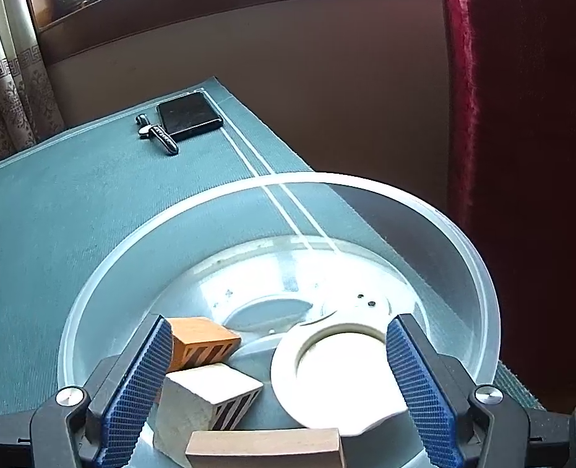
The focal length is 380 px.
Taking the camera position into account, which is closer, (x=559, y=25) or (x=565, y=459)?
(x=565, y=459)

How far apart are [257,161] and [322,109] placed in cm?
43.5

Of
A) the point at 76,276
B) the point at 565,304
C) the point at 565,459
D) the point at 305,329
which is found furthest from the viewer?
the point at 565,304

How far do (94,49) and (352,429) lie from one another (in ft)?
3.206

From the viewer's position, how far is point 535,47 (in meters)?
0.337

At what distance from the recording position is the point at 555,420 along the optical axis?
65 mm

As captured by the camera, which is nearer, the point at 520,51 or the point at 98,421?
the point at 98,421

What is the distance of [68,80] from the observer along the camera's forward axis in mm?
847

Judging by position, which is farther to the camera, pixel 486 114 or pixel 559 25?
pixel 486 114

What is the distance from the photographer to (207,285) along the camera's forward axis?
0.242 m

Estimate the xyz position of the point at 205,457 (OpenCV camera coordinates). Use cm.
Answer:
(-3.1, 8.5, 12.5)

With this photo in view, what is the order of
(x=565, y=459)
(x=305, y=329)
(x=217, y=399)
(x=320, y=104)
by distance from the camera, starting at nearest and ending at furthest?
(x=565, y=459) < (x=217, y=399) < (x=305, y=329) < (x=320, y=104)

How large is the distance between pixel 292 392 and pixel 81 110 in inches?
40.10

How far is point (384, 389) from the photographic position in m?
0.146

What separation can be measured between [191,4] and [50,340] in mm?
711

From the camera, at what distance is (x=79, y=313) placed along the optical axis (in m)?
0.190

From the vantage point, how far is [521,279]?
512mm

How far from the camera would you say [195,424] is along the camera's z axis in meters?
0.144

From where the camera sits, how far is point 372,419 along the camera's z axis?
13.4 cm

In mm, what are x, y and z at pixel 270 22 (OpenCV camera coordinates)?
(-33, -412, 661)

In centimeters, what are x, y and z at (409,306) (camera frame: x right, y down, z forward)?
(6.8, 4.1, 20.2)

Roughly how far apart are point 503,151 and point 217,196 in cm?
37.7

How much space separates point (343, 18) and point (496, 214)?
1.460ft
